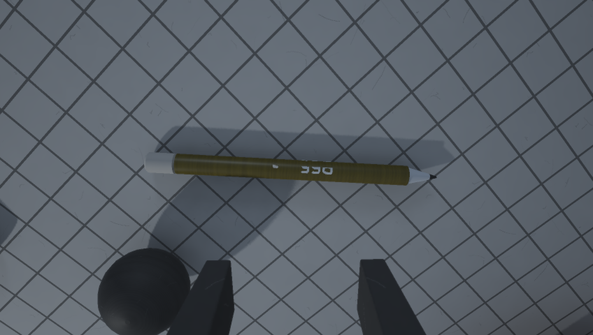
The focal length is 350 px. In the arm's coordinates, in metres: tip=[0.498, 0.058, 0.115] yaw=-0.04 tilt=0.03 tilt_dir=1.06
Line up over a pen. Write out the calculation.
Pen: pixel (282, 169)
Where the gripper would land: (292, 171)
Gap right in the image: about -0.004 m
Gap up in the image: about 0.002 m
Image right, in the arm's axes = (cos(yaw), sin(yaw)) = (cos(-0.04), sin(-0.04)) = (0.999, -0.040)
Image up, in the arm's axes = (-sin(yaw), cos(yaw)) = (0.040, 0.999)
Move = gap right * image right + gap up * image up = -0.004 * (0.999, -0.040) + 0.002 * (0.040, 0.999) = (-0.004, 0.002) m
Target = tip + move = (0.498, 0.058) + (-0.004, 0.002) = (0.494, 0.060) m
Distance to move = sqrt((-0.004)^2 + 0.002^2) = 0.004 m
Lined up before the move (within 0.02 m)? 0.004 < 0.02, so yes
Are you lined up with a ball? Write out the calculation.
Ball: pixel (143, 292)
Where the gripper would land: (292, 171)
Gap right in the image: about -0.067 m
Gap up in the image: about -0.047 m
Image right, in the arm's axes = (cos(yaw), sin(yaw)) = (cos(-0.04), sin(-0.04)) = (0.999, -0.040)
Image up, in the arm's axes = (-sin(yaw), cos(yaw)) = (0.040, 0.999)
Move = gap right * image right + gap up * image up = -0.067 * (0.999, -0.040) + (-0.047) * (0.040, 0.999) = (-0.069, -0.044) m
Target = tip + move = (0.498, 0.058) + (-0.069, -0.044) = (0.429, 0.014) m
Distance to move = sqrt((-0.069)^2 + (-0.044)^2) = 0.082 m
Lined up (within 0.02 m)? 0.082 >= 0.02, so no
